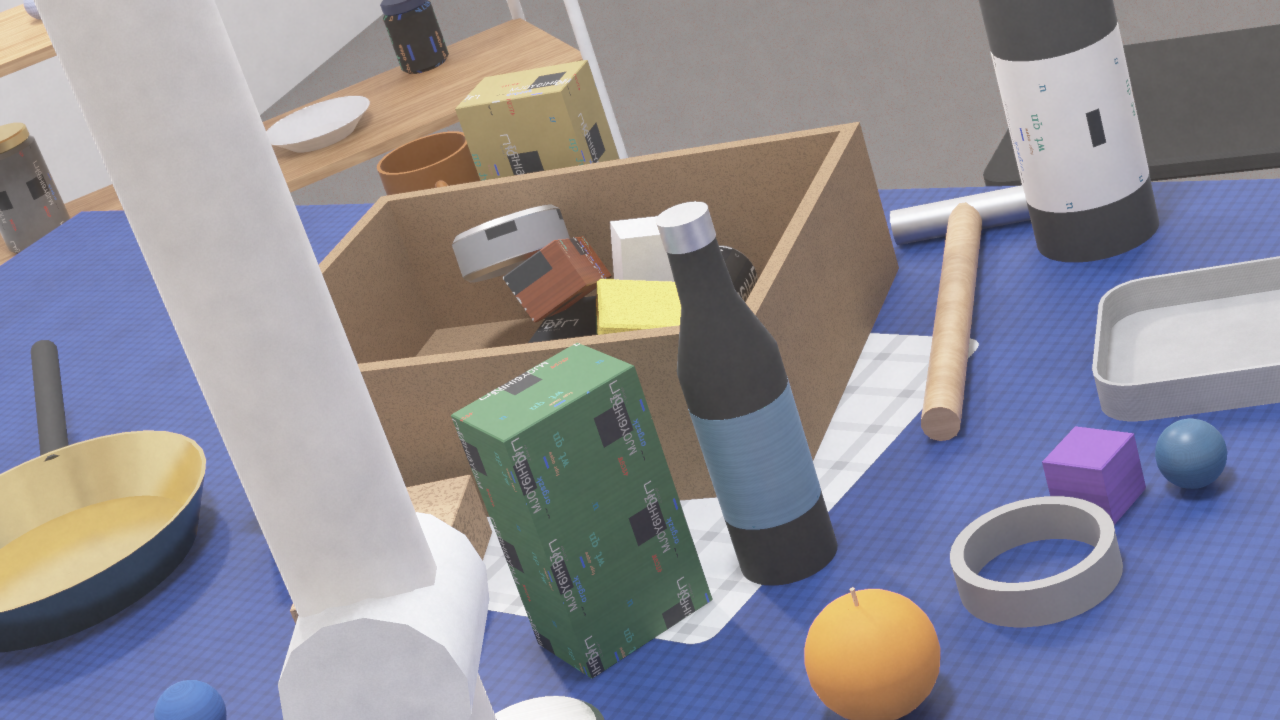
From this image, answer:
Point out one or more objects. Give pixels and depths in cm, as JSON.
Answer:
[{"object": "box", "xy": [584, 507], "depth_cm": 121.0}, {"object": "hammer", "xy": [954, 290], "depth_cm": 148.5}]

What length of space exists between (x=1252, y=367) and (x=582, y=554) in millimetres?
414

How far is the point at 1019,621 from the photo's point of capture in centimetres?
116.1

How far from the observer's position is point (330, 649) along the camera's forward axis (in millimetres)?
931

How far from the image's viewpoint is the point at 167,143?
843 mm

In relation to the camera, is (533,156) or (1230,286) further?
(533,156)

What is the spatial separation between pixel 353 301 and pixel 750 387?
1.676ft

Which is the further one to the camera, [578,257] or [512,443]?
[578,257]

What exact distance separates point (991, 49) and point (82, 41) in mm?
809

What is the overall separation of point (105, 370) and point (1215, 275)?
0.977 m

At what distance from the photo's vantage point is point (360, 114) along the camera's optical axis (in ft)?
8.803

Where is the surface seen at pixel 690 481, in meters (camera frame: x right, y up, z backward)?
(0.032, -0.078, -1.382)

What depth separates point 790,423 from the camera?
4.055ft

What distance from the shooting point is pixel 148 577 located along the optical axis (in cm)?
148.8

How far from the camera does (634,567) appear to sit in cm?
123.8

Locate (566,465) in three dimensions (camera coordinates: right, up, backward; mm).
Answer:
(-41, -58, -1197)

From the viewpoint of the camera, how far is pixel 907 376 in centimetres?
145.0

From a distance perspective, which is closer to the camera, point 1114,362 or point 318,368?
point 318,368
